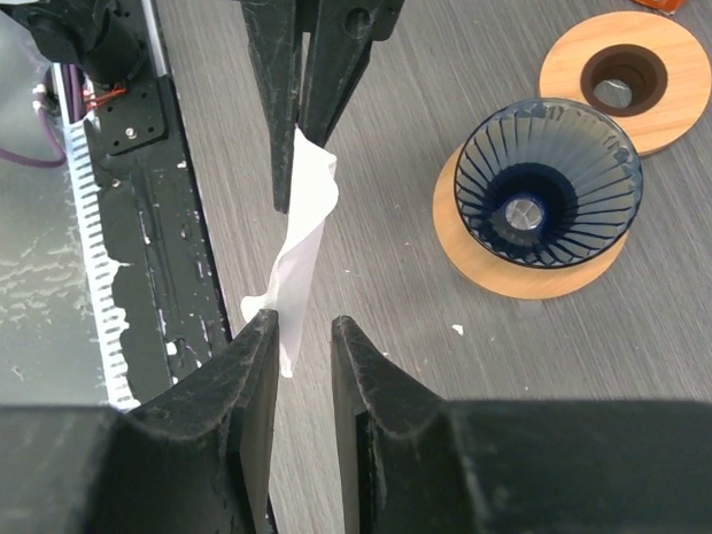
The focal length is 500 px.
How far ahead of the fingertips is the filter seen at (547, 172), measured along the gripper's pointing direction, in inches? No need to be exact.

7 inches

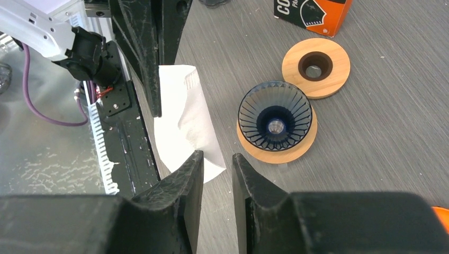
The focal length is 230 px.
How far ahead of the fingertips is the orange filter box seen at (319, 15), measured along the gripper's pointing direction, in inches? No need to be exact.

14 inches

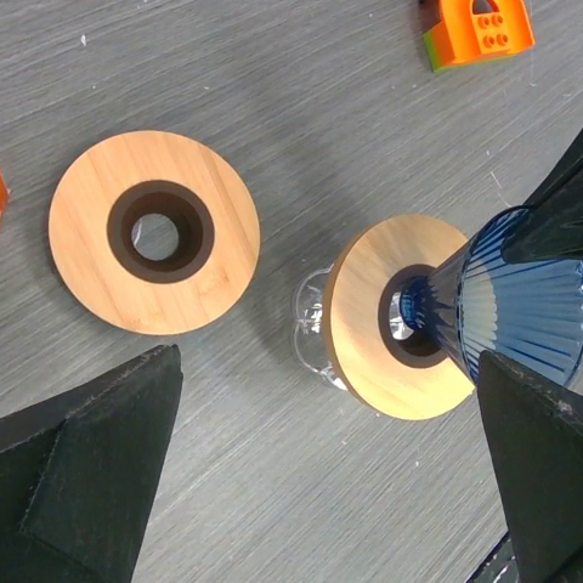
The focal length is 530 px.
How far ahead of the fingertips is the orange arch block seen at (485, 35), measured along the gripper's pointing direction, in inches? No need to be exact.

14 inches

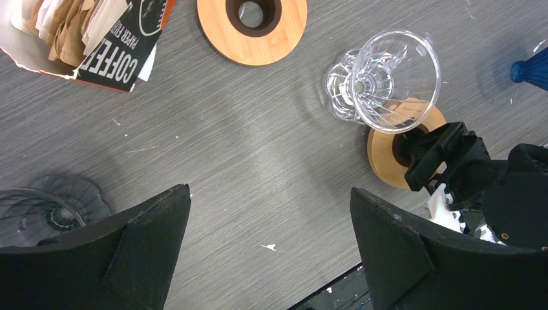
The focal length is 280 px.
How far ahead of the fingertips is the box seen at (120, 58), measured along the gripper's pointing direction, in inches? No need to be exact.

6 inches

